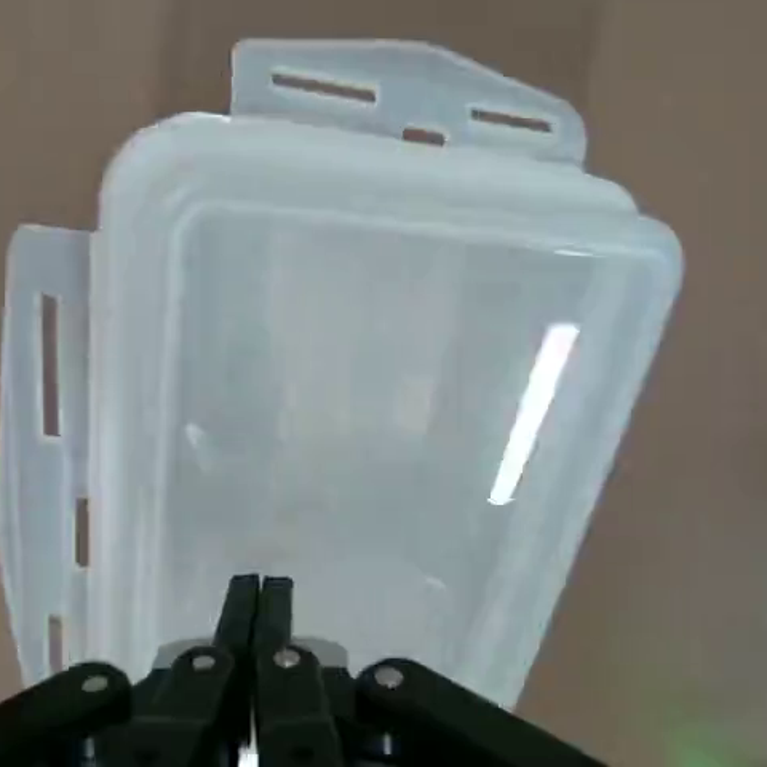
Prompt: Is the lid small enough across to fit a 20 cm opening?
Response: No

